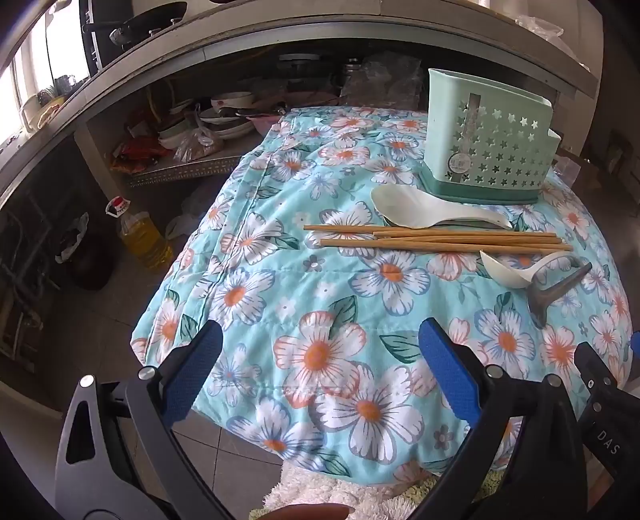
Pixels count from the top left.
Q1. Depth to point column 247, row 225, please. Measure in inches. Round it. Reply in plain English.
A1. Estimated at 10 inches.

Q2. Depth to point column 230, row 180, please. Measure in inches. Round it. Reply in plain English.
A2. Estimated at 12 inches.

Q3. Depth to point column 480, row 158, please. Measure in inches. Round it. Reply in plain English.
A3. Estimated at 8 inches.

